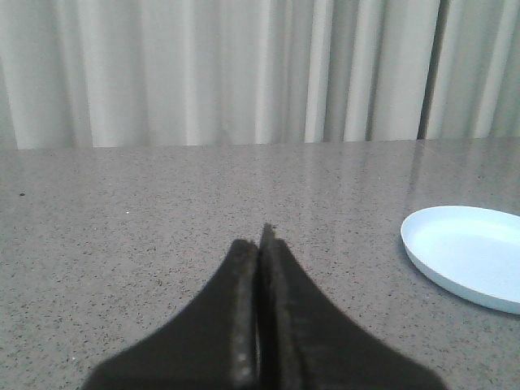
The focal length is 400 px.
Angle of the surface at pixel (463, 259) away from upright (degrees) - 89 deg
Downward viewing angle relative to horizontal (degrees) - 25 deg
